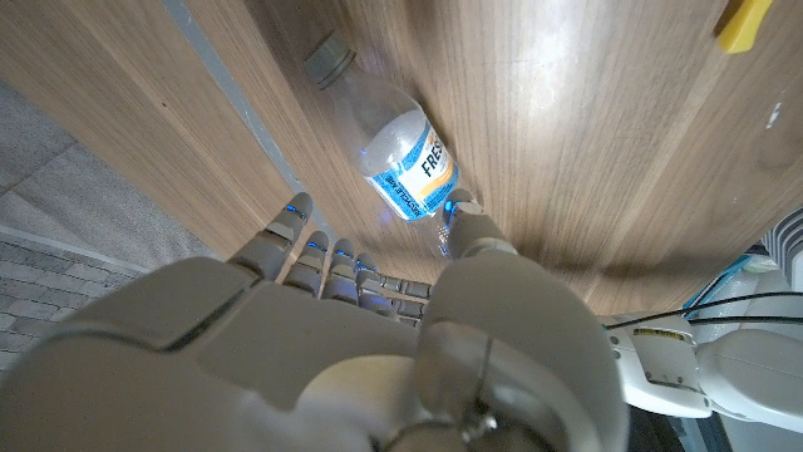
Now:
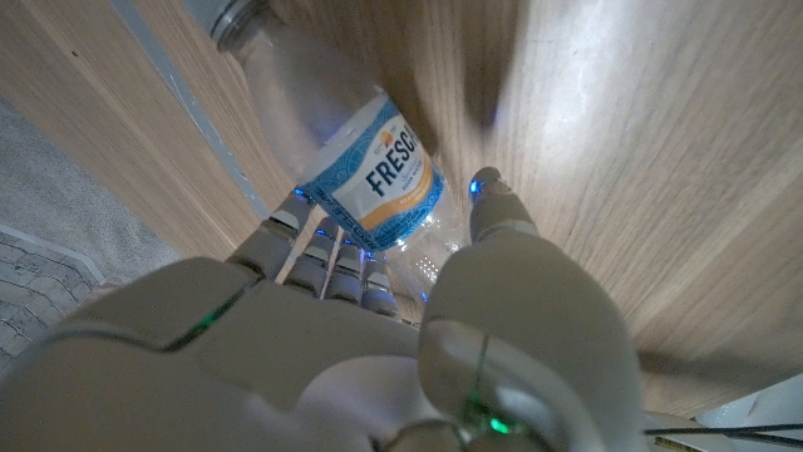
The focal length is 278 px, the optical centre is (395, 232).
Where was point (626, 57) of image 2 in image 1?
[575, 64]
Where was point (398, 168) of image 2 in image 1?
[437, 158]
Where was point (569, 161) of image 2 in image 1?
[547, 133]
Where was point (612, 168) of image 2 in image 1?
[577, 134]
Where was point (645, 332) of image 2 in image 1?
[620, 249]
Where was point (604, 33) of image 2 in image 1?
[559, 52]
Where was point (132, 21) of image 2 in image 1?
[220, 77]
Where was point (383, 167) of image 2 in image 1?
[430, 158]
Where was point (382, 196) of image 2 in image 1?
[429, 176]
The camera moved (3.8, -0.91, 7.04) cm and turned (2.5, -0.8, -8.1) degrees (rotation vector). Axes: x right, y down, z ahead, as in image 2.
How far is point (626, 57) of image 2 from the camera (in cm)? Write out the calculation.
Same point in image 1: (575, 64)
Lens distortion: small, but non-square pixels can throw off triangulation
Depth ≈ 11.5 cm
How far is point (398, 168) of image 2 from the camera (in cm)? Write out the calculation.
Same point in image 1: (437, 158)
Lens distortion: small
Without the rotation = (437, 158) rotated by (-2.5, 0.8, 8.1) degrees = (450, 177)
Disparity in x = 450 - 398 = 52 px
Pixels from centre = 450 - 395 = 55 px
Depth = (focal length × move right - pixels from centre × move ahead) / disparity = (278 × 3.8 - 55 × 7.04) / 52 = (1056.4 - 387.2) / 52 = 669.2 / 52 = 12.9 cm
